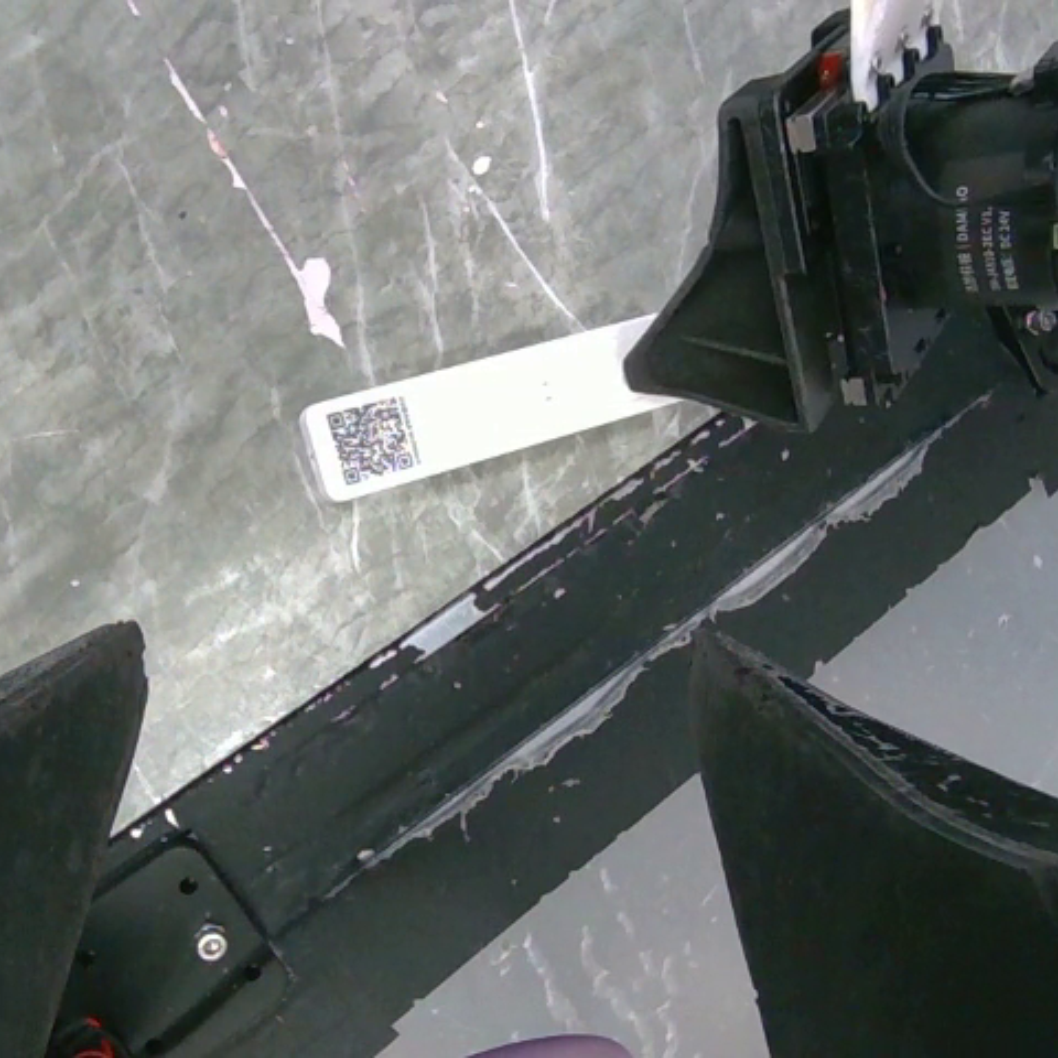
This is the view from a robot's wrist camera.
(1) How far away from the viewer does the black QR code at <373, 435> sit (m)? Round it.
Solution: ~0.33 m
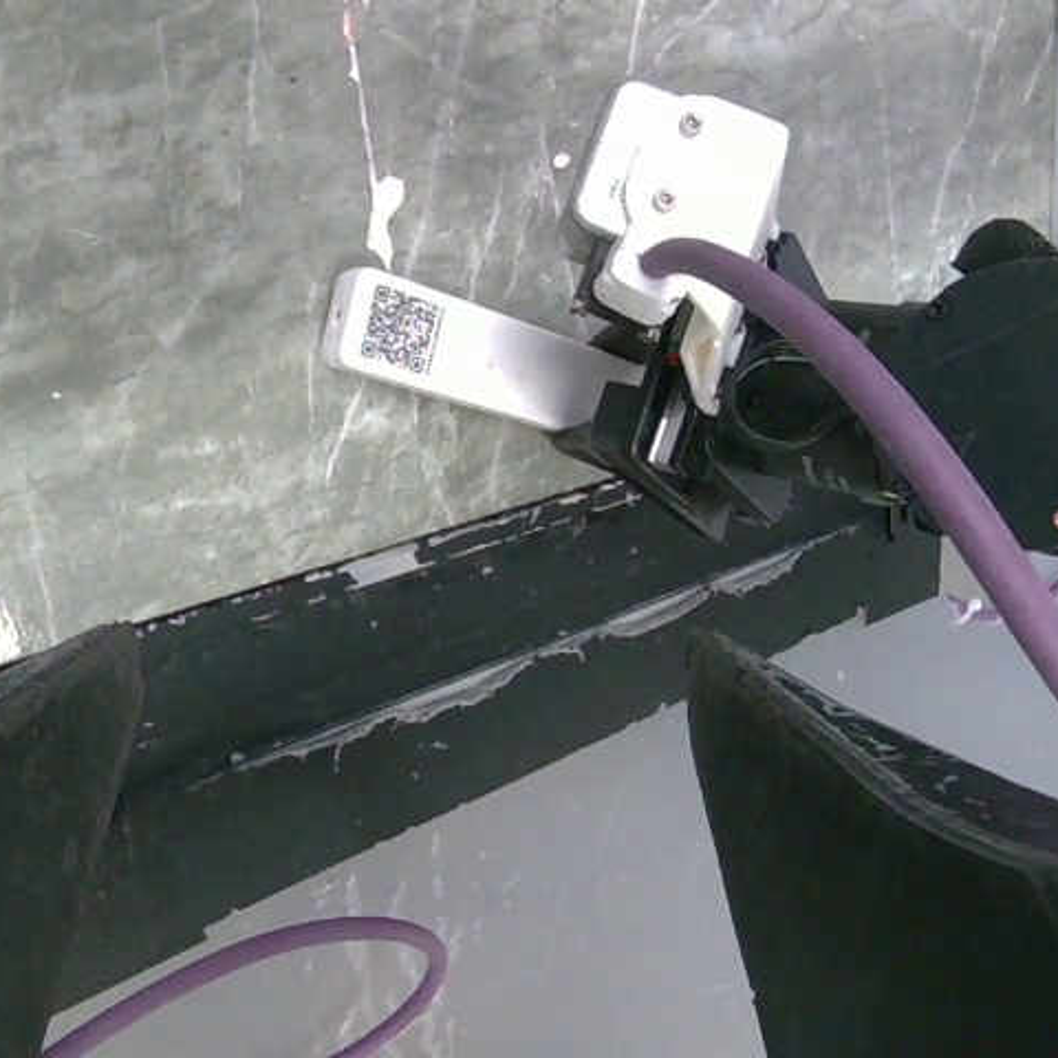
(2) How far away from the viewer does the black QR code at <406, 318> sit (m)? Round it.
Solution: ~0.34 m
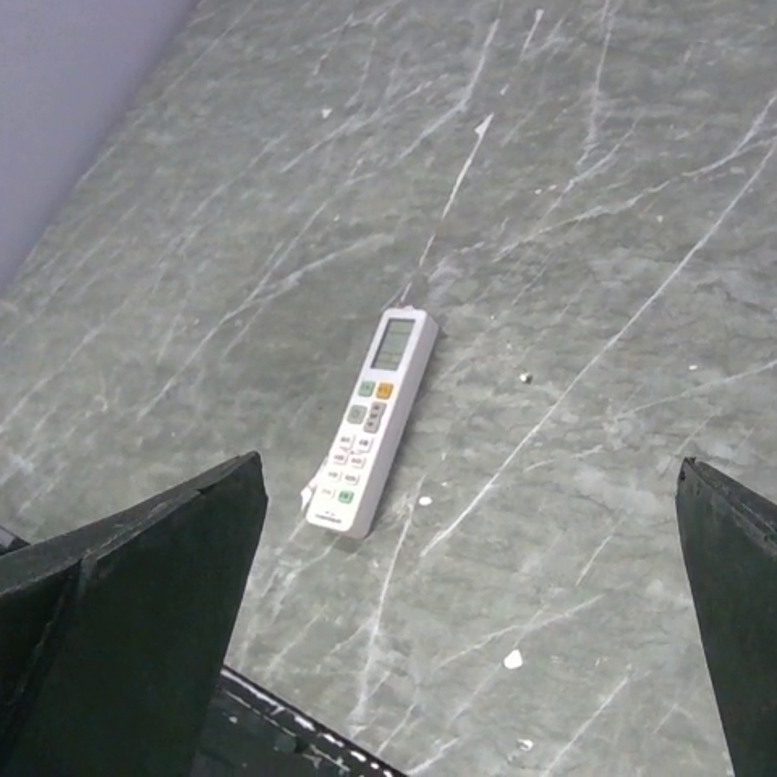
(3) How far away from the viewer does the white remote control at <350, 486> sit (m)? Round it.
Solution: ~0.42 m
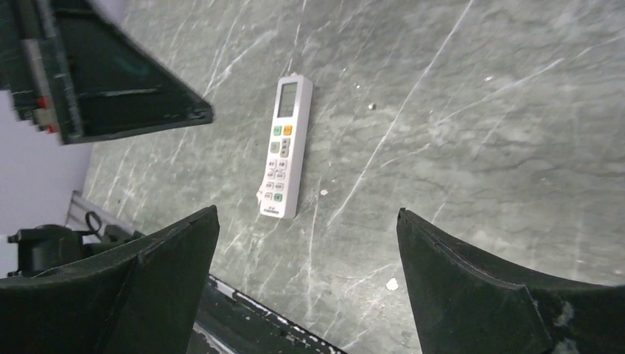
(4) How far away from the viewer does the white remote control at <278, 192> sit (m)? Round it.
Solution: ~0.33 m
